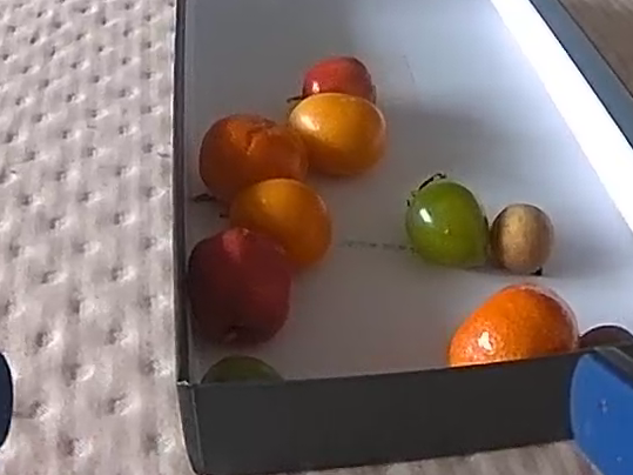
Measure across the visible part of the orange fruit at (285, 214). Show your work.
True size ≈ 3.3 cm
Edge pixels: (247, 189), (329, 244)
Size in the image = √((329 − 247)² + (244 − 189)²) = 99 px
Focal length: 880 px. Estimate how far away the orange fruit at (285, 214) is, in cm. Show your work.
Depth = focal length × true size ÷ size in the image = 880 × 3.3 ÷ 99 = 29.3 cm
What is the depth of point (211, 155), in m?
0.317
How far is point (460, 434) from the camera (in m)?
0.236
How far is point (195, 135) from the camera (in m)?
0.372
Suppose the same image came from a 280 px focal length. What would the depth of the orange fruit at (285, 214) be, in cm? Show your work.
Depth = focal length × true size ÷ size in the image = 280 × 3.3 ÷ 99 = 9.3 cm
